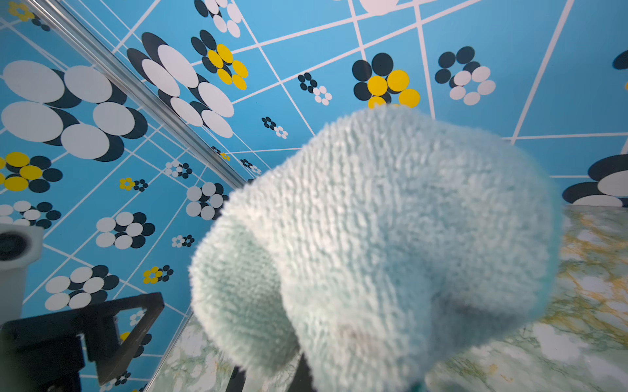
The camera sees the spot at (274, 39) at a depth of 360 mm.
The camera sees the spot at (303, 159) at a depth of 62 mm.
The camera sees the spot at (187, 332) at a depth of 596 mm.
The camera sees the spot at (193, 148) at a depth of 706 mm.
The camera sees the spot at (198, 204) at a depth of 743 mm.
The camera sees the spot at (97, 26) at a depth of 483 mm.
